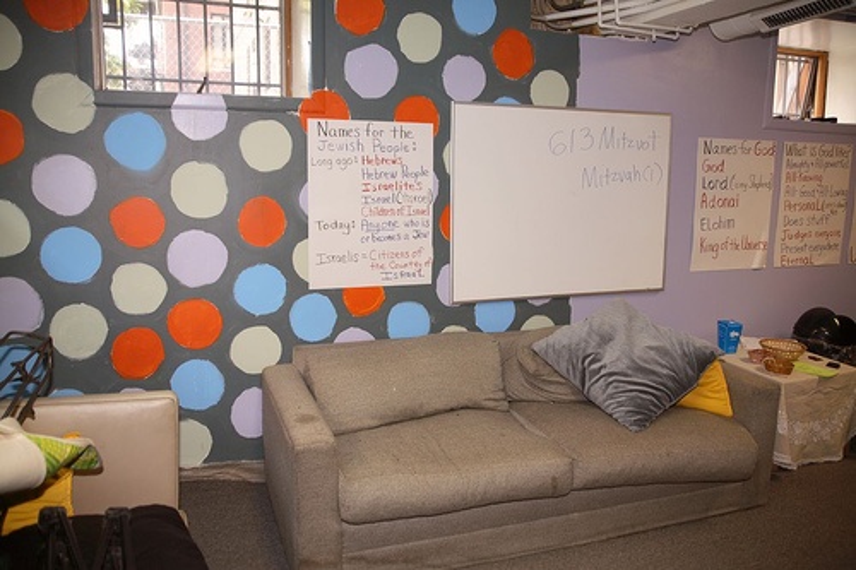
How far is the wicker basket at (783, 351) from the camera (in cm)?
340.0
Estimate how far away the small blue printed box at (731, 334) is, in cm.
373.2
